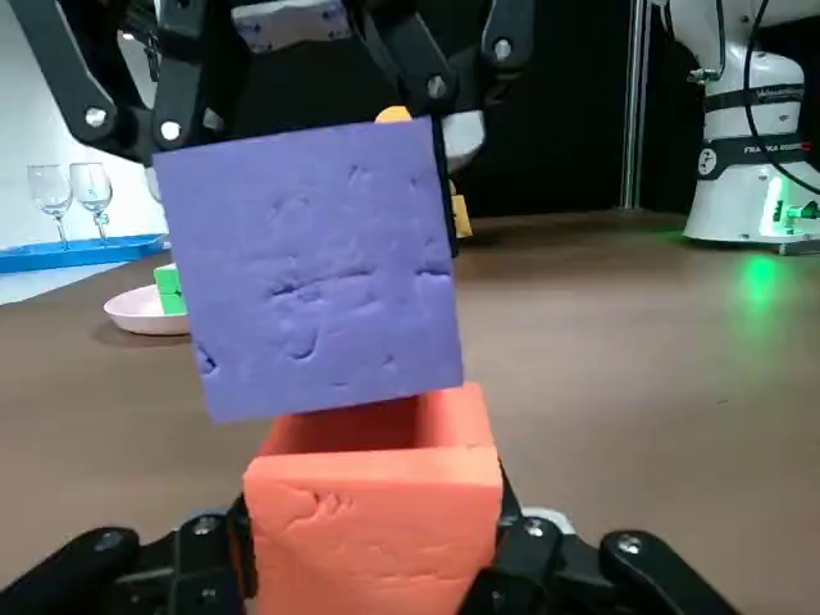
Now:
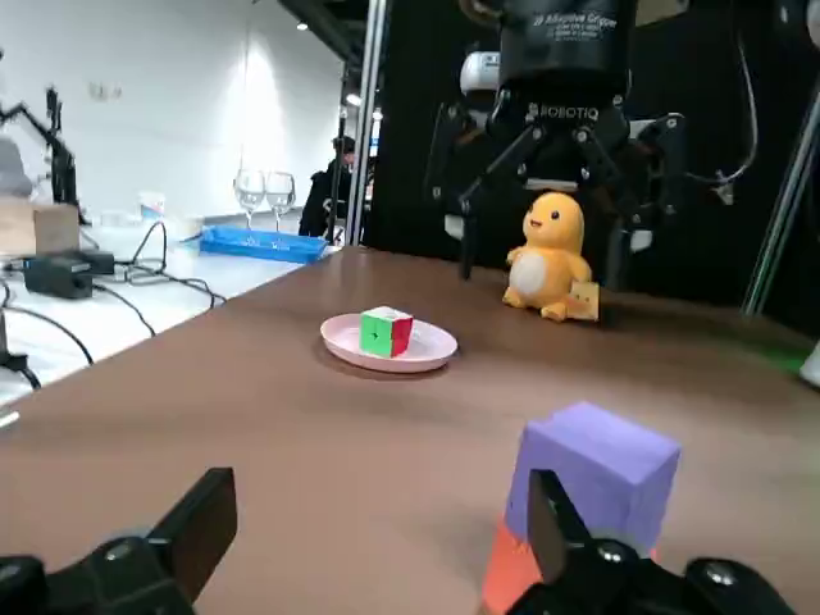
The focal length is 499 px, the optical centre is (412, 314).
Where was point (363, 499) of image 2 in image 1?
[78, 495]
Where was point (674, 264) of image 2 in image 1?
[546, 177]
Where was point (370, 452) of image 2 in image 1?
[125, 427]
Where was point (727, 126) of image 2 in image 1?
[561, 23]
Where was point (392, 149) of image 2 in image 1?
hidden
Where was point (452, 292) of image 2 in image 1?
hidden
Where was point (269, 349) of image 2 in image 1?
[28, 344]
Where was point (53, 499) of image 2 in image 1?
out of view
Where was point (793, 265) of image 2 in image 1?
[655, 151]
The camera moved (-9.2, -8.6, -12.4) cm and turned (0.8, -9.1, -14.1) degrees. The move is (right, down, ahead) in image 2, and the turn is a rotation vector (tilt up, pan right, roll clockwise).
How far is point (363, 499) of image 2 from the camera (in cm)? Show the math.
Match in image 1: (78, 495)
Lens distortion: small
Without the rotation = (78, 495) rotated by (-0.8, 9.1, 14.1) degrees = (150, 416)
Shift in x = 150 − 363 = -213 px
Pixels from centre = 150 − 412 = -262 px
Depth = (focal length × move right − pixels from centre × move ahead) ÷ shift = (499 × (-9.2) − (-262) × (-12.4)) ÷ (-213) = (-4590.8 − 3248.8) ÷ (-213) = -7839.6 ÷ (-213) = 36.8 cm
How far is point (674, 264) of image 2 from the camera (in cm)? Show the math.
Match in image 1: (546, 177)
Lens distortion: small
Without the rotation = (546, 177) rotated by (-0.8, 9.1, 14.1) degrees = (665, 225)
Shift in y = 225 − 264 = -39 px
Pixels from centre = 225 − 314 = -89 px
Depth = (focal length × move down − pixels from centre × move ahead) ÷ shift = (499 × (-8.6) − (-89) × (-12.4)) ÷ (-39) = (-4291.4 − 1103.6) ÷ (-39) = -5395 ÷ (-39) = 138.3 cm
